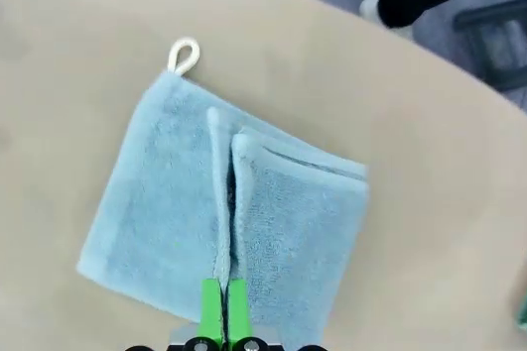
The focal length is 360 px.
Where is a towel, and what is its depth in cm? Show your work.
Location: (176, 184)
Edge pixels: (113, 171), (348, 259)
Apparent size = sqrt((348 - 113)^2 + (259 - 171)^2) = 251 px
Physical size ≈ 20.4 cm
Distance from the camera = focal length * physical size / apparent size = 360 * 20.4 / 251 = 29.3 cm
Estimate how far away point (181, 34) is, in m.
0.26
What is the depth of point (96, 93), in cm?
26.9
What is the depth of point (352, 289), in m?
0.29
